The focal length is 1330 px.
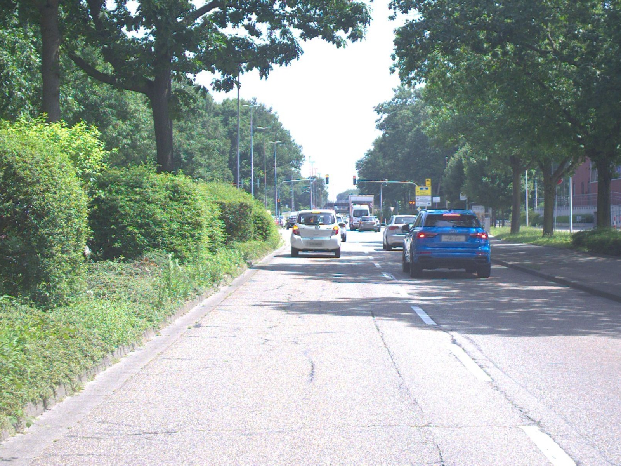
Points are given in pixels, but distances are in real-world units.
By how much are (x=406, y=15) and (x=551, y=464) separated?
27679mm

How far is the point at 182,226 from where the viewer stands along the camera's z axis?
27.2 m

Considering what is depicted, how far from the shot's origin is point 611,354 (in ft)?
48.1

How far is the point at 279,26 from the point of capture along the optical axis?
38367 mm

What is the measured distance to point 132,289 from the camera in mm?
17514

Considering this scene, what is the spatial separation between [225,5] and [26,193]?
23339 millimetres

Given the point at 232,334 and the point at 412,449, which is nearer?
the point at 412,449

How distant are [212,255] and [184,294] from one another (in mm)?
6823

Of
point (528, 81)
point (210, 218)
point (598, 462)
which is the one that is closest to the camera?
point (598, 462)

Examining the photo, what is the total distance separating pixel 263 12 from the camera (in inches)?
1377

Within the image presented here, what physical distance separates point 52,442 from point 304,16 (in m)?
27.3

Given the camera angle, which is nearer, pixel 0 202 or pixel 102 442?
pixel 102 442

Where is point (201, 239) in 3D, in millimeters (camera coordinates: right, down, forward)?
(-2264, 143, 27695)

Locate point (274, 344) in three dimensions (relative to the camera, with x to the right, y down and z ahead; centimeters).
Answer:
(-40, 124, 1487)

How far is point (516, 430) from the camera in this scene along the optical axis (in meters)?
9.47

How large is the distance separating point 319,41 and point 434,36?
335 cm

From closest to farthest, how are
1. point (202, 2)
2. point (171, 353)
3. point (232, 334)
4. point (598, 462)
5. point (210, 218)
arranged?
1. point (598, 462)
2. point (171, 353)
3. point (232, 334)
4. point (210, 218)
5. point (202, 2)

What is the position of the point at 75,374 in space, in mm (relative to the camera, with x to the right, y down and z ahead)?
(-1879, 1125, 10663)

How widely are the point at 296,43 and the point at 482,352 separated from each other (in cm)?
2457

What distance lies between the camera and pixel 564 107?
42.5m

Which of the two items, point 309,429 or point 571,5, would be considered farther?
point 571,5

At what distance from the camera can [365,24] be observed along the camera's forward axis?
34.8m

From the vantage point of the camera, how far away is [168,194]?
1066 inches
